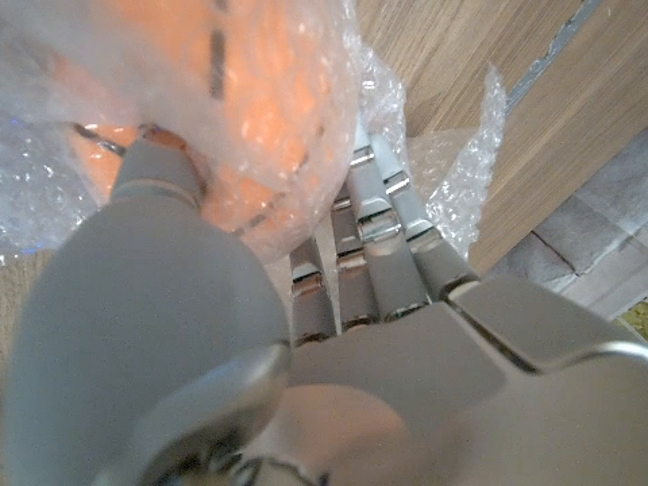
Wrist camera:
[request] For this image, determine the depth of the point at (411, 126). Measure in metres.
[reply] 0.234 metres
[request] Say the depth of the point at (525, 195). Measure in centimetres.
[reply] 36.0 centimetres
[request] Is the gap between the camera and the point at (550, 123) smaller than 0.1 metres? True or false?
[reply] false
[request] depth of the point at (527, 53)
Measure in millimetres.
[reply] 230 millimetres
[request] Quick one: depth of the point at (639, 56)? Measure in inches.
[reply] 11.0 inches
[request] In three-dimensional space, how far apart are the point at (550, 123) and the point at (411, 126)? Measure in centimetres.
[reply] 16.3 centimetres
